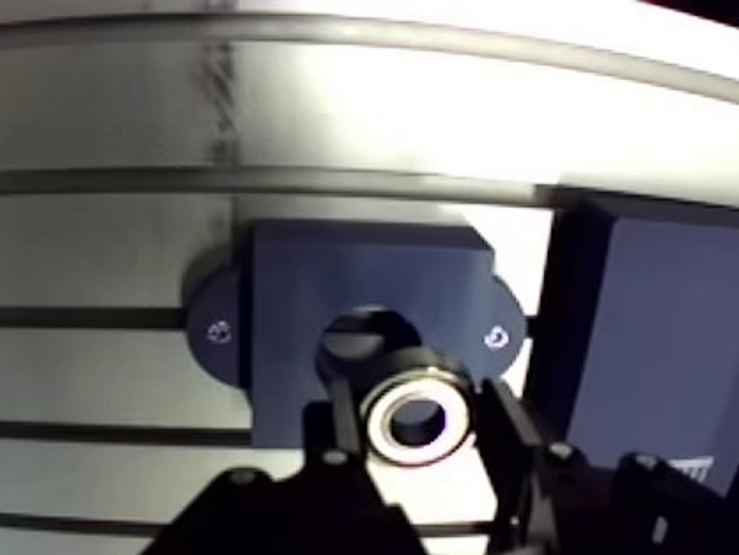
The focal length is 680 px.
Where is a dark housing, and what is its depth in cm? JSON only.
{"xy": [296, 302], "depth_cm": 20.8}
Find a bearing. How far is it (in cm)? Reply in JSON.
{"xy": [417, 421], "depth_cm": 18.3}
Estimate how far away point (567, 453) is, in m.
0.135
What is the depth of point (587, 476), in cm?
12.7
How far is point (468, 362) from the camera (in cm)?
22.4
